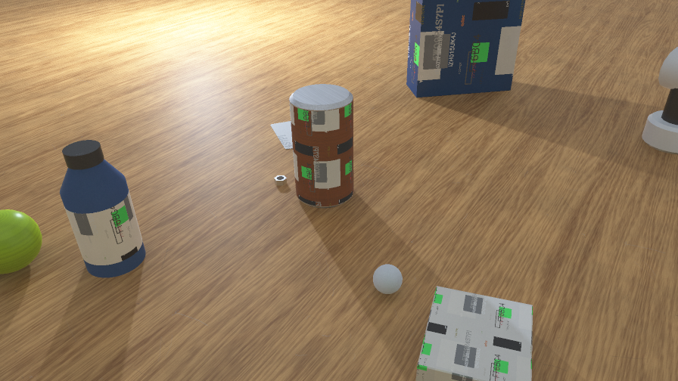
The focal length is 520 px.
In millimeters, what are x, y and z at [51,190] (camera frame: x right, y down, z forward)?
(-341, 0, 615)

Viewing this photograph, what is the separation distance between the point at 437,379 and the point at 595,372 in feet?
0.40

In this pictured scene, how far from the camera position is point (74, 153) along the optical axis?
1.409 feet

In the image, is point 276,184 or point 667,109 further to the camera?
point 667,109

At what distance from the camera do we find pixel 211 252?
1.669 feet

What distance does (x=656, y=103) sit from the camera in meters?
0.80

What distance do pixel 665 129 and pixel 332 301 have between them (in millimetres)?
496

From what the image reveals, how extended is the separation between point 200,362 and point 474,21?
634 mm

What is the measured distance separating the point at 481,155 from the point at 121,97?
23.37 inches

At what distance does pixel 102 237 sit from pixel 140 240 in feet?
0.14

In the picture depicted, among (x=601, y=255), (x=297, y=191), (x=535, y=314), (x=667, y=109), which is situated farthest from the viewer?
(x=667, y=109)

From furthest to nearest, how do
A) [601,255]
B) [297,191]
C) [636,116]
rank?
[636,116] → [297,191] → [601,255]

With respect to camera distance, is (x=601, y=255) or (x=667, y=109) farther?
(x=667, y=109)

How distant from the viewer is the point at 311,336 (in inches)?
16.34

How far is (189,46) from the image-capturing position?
43.72 inches

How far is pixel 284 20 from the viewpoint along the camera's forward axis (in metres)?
1.28

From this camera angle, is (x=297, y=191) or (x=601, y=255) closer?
(x=601, y=255)

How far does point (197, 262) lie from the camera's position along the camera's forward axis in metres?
0.50

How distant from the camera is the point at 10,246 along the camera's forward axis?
1.512ft

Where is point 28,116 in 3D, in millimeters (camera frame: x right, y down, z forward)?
(-482, -115, 803)

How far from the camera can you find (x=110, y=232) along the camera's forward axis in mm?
458

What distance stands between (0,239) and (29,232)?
0.03 m

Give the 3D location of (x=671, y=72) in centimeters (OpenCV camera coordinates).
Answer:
(40.8, -14.5, 63.5)
